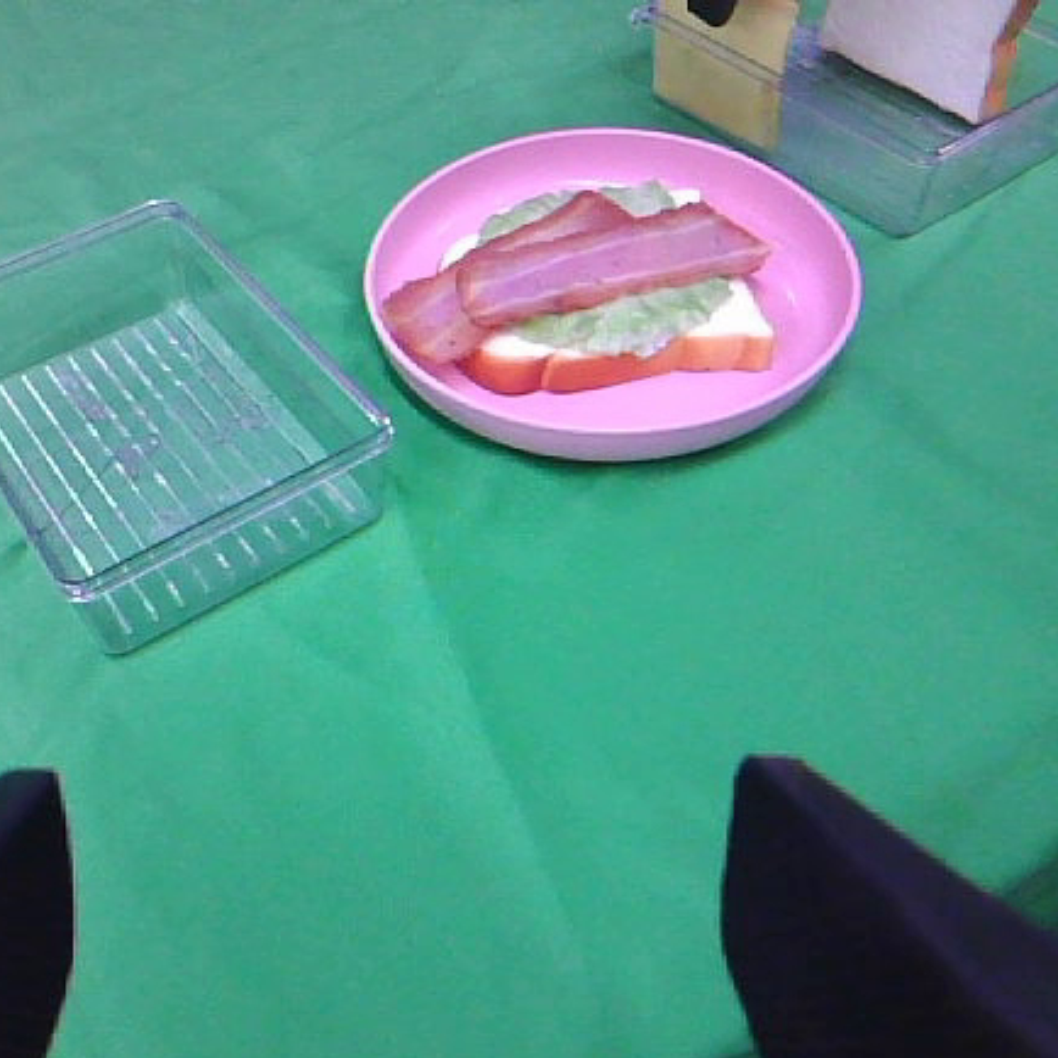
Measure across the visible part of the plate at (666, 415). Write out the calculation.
Actual size ≈ 20.8 cm
Edge pixels: (364, 293), (859, 293)
Size in pixels = 859 - 364 = 495 px
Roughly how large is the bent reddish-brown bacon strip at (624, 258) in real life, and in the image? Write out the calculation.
Actual size ≈ 13.3 cm
Edge pixels: (459, 294), (750, 232)
Size in pixels = √((750 - 459)² + (294 - 232)²) = 298 px
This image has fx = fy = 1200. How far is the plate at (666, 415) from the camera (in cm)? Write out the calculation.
Depth = focal length · actual size / size in pixels = 1200 · 20.8 / 495 = 50.4 cm
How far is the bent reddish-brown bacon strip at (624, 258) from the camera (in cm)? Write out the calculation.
Depth = focal length · actual size / size in pixels = 1200 · 13.3 / 298 = 53.6 cm
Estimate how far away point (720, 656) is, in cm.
42.6
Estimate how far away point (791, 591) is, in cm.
44.3
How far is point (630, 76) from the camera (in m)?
0.68
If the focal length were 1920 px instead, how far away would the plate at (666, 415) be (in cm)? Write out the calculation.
Depth = focal length · actual size / size in pixels = 1920 · 20.8 / 495 = 80.7 cm
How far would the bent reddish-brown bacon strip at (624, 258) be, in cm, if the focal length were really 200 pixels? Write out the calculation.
Depth = focal length · actual size / size in pixels = 200 · 13.3 / 298 = 8.9 cm
